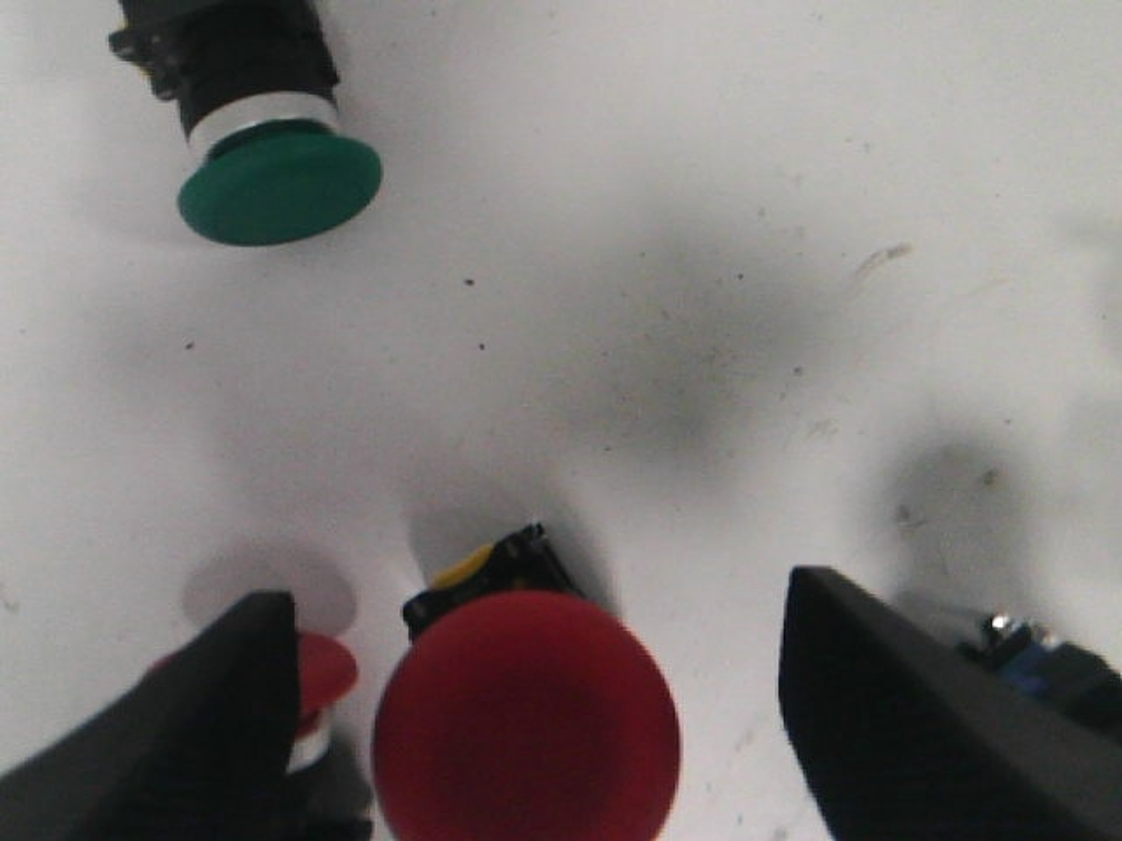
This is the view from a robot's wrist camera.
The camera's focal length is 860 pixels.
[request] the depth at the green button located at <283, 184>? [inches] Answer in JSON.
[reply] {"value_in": 6.7}
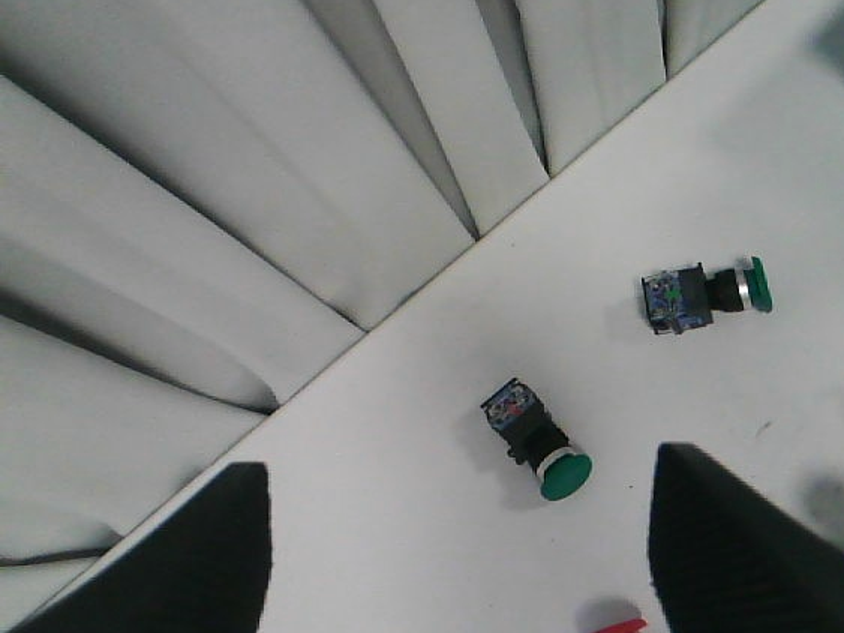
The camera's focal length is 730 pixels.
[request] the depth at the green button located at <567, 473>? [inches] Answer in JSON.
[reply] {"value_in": 18.4}
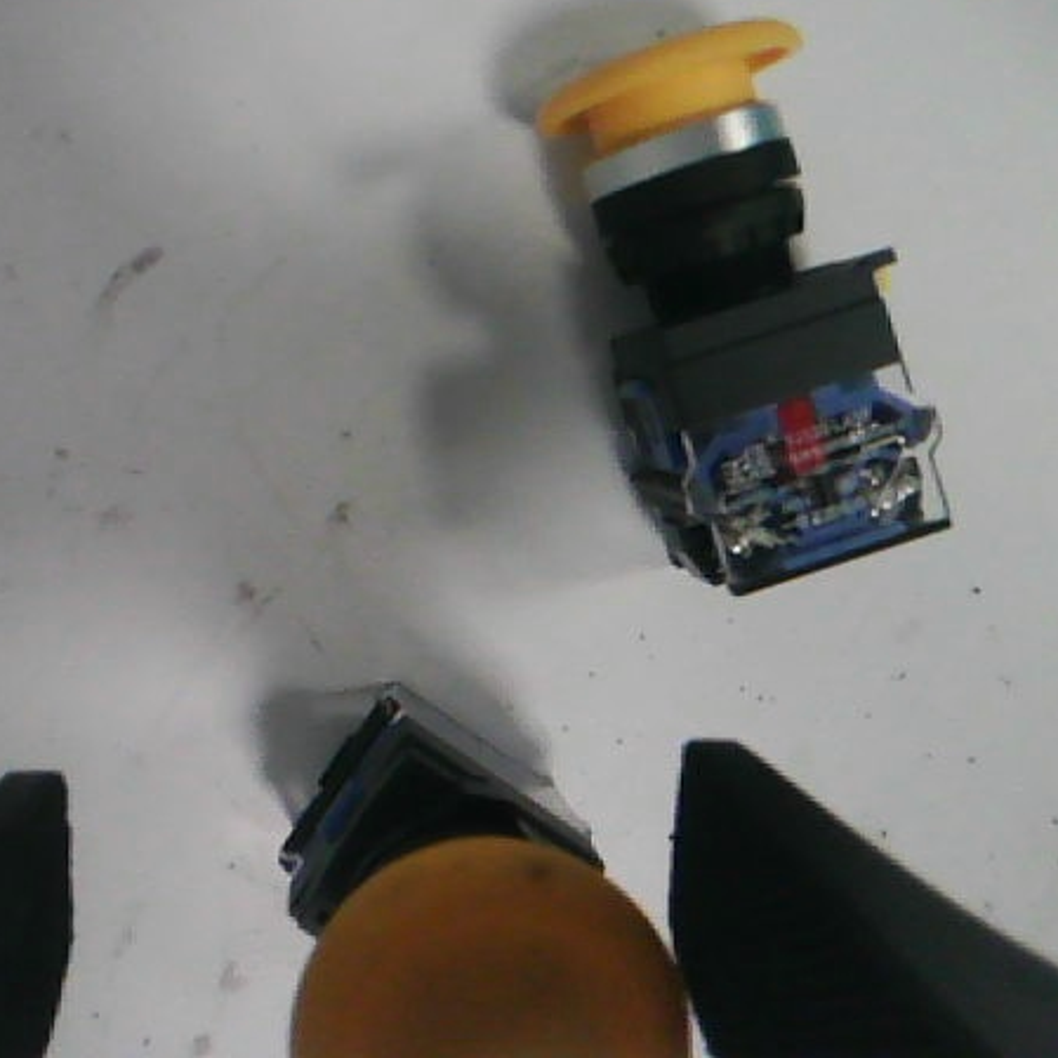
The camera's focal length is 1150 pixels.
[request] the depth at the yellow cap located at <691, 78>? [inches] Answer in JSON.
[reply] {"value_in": 6.4}
